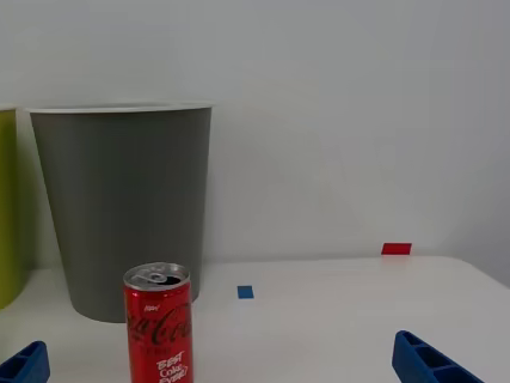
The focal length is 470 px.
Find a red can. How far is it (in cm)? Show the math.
Location: (159, 334)
Edges: (128, 334), (192, 333)
Size in pixels = √((192 − 128)² + (334 − 333)²) = 64 px
Physical size ≈ 5.0 cm
Depth = focal length × physical size ÷ size in pixels = 470 × 5.0 ÷ 64 = 36.7 cm
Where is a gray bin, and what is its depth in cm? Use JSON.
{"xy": [122, 207], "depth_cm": 47.3}
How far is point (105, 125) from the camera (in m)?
0.44
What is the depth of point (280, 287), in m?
0.60
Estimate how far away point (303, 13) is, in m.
0.60
